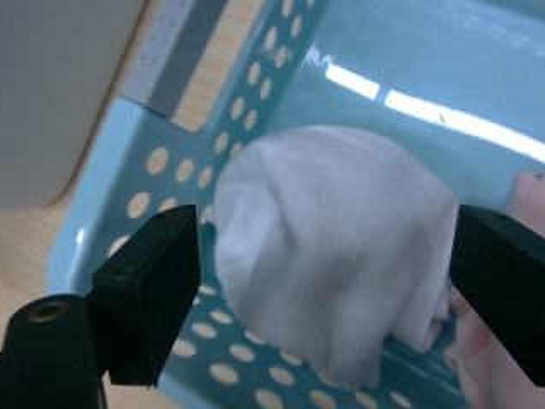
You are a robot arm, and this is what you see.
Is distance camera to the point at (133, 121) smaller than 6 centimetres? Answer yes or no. no
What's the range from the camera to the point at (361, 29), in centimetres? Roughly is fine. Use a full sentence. The camera sees the point at (361, 29) at a depth of 17 centimetres.
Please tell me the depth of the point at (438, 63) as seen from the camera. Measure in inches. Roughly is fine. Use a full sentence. Looking through the camera, the point at (438, 63) is about 6 inches away.
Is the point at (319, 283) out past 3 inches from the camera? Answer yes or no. yes
